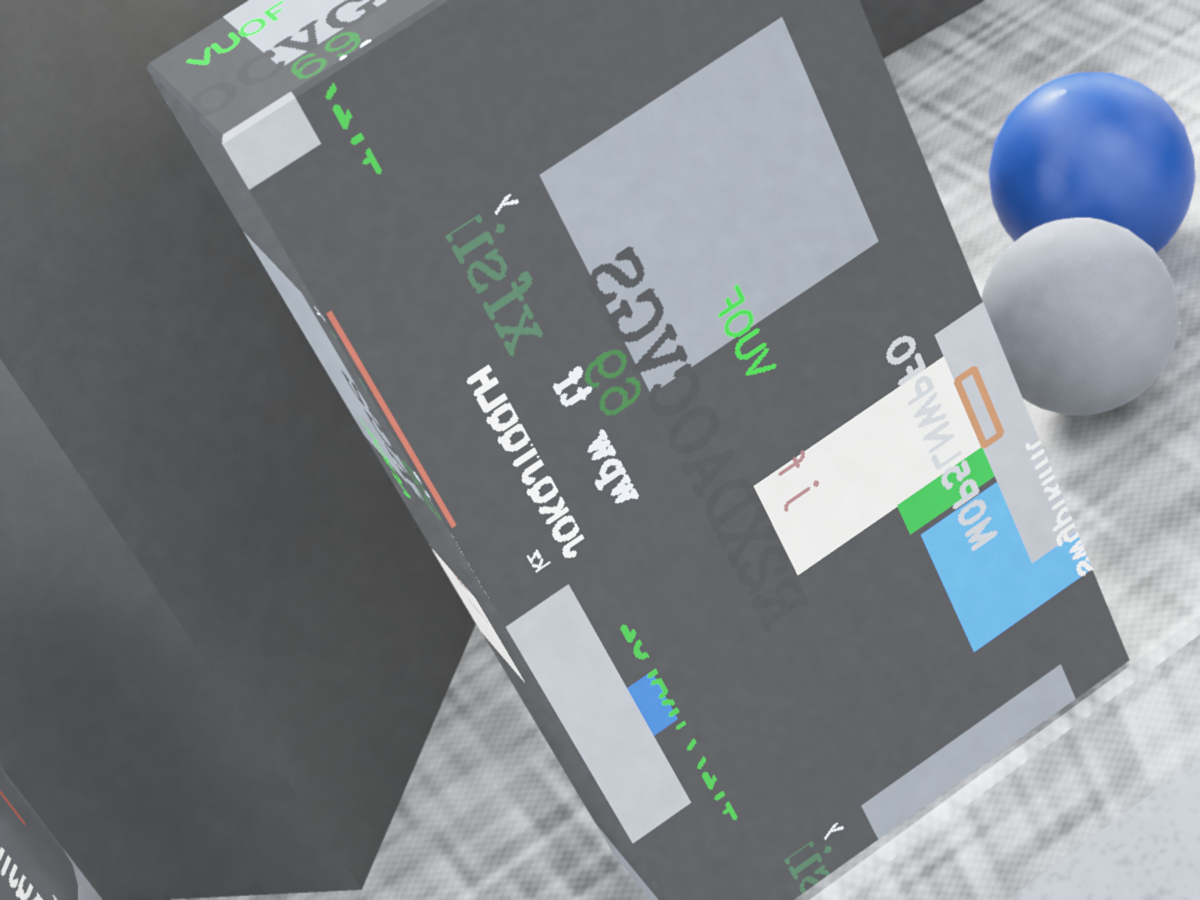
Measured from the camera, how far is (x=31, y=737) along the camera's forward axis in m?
0.54

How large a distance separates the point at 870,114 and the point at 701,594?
84mm

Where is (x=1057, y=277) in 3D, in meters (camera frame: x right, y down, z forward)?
(0.089, -0.034, 0.537)

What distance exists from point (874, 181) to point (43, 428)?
5.89 inches

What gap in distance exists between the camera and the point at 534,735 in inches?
21.88

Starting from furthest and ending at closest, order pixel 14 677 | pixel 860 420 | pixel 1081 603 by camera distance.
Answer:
1. pixel 14 677
2. pixel 1081 603
3. pixel 860 420

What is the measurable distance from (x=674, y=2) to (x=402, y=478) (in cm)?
9.1

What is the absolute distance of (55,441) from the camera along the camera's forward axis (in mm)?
475

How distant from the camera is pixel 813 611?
0.47 metres

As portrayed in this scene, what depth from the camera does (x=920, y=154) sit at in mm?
437

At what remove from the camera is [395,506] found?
0.57 m

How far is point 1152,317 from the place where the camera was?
1.766 feet

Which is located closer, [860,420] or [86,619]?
[860,420]

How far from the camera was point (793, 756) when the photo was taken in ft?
1.56

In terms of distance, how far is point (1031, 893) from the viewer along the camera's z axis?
1551 mm

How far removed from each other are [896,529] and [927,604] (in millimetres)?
18

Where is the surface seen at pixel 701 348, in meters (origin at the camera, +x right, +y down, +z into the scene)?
(0.016, -0.016, 0.434)

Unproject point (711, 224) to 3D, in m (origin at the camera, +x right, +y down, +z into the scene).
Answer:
(0.017, -0.035, 0.426)

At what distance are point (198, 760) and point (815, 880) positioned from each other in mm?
122

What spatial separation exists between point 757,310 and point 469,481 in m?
0.05

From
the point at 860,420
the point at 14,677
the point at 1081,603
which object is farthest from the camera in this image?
the point at 14,677

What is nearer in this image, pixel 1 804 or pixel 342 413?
pixel 1 804

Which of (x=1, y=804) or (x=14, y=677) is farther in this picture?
(x=14, y=677)
